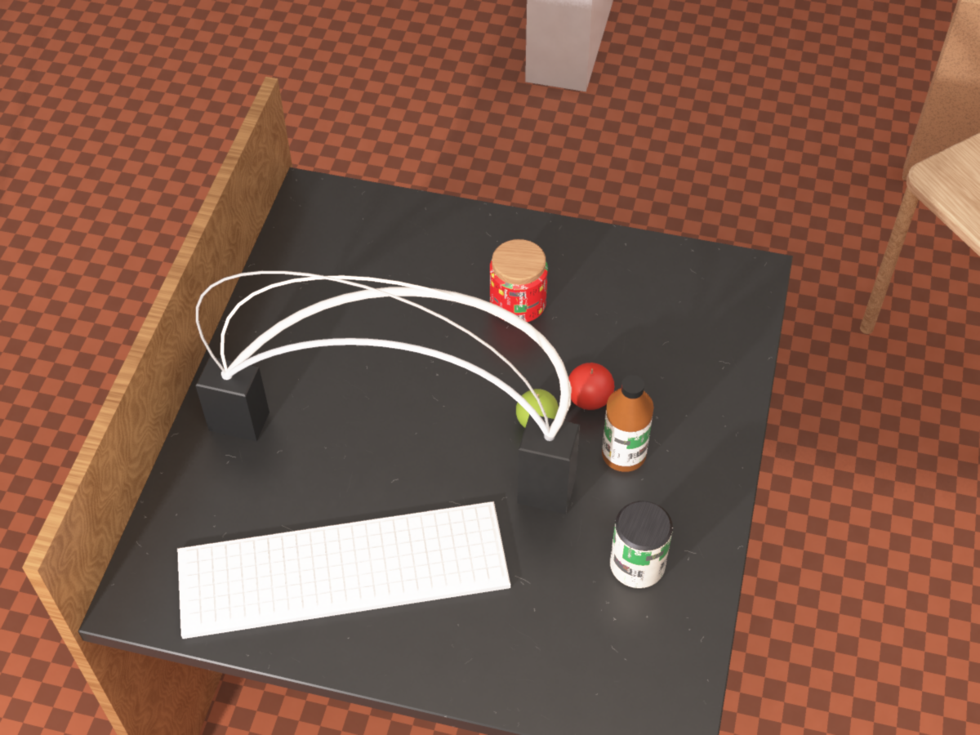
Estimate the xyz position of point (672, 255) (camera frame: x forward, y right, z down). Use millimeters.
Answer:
(2229, 289, -178)

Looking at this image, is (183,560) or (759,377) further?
(759,377)

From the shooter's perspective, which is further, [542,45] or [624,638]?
[542,45]

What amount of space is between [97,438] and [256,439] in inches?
10.59

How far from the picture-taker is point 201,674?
240.3cm

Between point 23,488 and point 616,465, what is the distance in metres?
1.339

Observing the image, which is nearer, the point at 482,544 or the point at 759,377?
the point at 482,544

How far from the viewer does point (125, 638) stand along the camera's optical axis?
1842mm

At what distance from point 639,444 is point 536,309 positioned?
303 mm

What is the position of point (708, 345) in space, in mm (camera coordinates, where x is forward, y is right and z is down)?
(2122, 329, -33)

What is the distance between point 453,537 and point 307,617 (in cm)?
22.3

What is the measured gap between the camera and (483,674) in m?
1.809

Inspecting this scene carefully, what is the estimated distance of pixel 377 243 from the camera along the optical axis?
2247 millimetres

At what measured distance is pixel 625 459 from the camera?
6.444 feet

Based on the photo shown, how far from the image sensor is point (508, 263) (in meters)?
2.082

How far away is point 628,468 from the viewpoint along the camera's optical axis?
198.3 centimetres

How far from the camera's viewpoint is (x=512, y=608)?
6.116 feet

